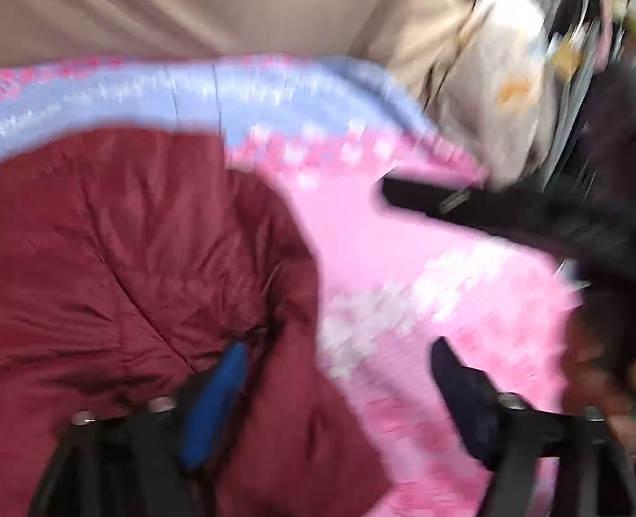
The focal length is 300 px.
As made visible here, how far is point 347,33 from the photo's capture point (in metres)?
0.578

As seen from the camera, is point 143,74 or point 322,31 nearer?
point 143,74

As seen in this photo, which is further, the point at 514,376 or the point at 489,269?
the point at 489,269

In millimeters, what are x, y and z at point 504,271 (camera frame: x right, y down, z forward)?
(282, 18, 403)

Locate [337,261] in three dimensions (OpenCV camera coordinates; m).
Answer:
(0.021, 0.003, 0.329)

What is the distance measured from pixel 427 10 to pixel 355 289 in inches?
27.18

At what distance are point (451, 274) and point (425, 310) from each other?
83mm

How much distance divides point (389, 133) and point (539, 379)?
1.681 feet

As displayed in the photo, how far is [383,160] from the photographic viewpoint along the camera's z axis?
0.516m

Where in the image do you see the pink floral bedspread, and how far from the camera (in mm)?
(386, 256), 351 mm

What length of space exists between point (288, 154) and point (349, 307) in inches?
10.48

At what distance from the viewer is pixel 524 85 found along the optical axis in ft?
1.777

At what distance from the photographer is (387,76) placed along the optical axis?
0.599 m

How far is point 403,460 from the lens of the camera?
17.9 centimetres

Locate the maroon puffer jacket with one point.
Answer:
[106, 256]

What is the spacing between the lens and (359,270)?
32.6 centimetres

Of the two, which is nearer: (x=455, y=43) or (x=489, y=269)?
(x=489, y=269)

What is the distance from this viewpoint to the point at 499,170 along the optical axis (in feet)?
2.082

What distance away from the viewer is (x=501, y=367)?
0.271 m
